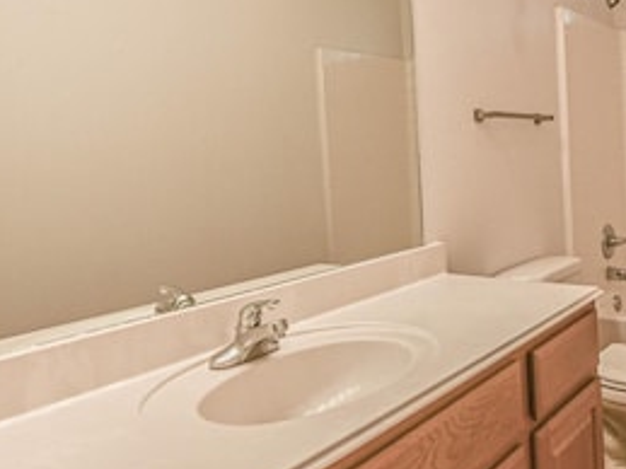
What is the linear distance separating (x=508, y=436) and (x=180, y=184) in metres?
0.82

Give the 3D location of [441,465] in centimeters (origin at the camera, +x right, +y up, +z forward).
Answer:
(22, -37, 102)

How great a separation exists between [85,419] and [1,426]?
12 centimetres

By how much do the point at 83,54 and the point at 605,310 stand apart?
2046 mm

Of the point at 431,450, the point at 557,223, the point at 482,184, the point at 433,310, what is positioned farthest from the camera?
the point at 557,223

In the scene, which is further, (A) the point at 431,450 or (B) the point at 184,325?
(B) the point at 184,325

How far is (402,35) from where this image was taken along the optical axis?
1729 mm

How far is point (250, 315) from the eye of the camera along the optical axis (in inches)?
51.1

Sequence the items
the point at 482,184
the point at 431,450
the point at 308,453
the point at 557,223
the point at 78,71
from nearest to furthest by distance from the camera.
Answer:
the point at 308,453 < the point at 431,450 < the point at 78,71 < the point at 482,184 < the point at 557,223

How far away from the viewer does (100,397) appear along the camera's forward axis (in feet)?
3.77

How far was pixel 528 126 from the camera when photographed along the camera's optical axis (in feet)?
7.32

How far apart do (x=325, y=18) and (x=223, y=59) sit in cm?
33

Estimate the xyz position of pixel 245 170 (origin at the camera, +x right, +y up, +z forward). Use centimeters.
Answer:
(-13, 15, 144)

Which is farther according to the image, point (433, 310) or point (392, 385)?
point (433, 310)

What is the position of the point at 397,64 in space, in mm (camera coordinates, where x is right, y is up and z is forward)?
(249, 488, 1721)

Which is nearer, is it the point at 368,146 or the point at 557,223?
the point at 368,146

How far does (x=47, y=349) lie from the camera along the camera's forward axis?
3.72 ft

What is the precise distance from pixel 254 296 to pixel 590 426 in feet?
2.84

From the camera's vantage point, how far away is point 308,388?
1305 millimetres

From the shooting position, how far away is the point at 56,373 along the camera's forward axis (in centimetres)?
115

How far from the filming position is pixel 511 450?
1.21 meters

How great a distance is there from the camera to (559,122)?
2425 mm

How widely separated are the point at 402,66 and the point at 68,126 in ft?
2.95
